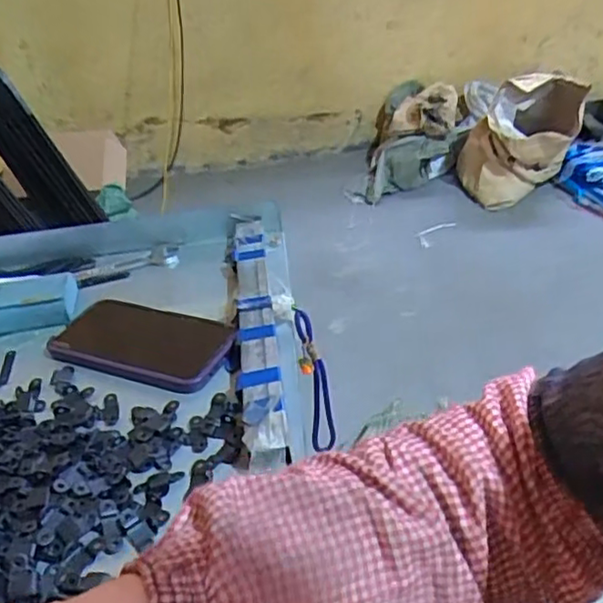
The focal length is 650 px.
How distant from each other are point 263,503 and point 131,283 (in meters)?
0.411

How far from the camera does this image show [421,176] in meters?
2.549

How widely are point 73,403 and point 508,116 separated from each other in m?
2.046

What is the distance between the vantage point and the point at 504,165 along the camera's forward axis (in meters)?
2.261

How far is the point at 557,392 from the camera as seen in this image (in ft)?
1.064

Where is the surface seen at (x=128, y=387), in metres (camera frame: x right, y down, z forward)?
(-0.141, 0.070, 0.528)

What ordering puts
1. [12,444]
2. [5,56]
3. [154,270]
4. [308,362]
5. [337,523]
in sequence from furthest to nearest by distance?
[5,56]
[154,270]
[308,362]
[12,444]
[337,523]

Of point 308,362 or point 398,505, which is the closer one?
point 398,505

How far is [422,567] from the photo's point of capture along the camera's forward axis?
0.299 m

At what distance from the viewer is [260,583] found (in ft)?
0.901

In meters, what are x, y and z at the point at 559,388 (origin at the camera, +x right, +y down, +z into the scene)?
(0.130, 0.044, 0.325)

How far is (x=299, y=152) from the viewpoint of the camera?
2.672 meters

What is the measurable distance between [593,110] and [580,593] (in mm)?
2558

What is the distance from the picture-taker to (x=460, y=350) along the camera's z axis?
6.133ft

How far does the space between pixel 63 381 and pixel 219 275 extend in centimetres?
18.8

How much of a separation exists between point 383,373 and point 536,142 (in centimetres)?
103.2

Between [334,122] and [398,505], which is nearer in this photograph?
[398,505]

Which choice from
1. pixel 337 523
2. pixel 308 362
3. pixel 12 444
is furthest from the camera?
pixel 308 362

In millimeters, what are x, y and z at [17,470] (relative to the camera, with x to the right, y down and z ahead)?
(-196, 117, 446)

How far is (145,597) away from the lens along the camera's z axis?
26.3cm

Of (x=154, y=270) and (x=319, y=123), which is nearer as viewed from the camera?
(x=154, y=270)

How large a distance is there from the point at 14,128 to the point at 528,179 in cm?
170.1

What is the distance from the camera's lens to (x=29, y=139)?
5.452 feet
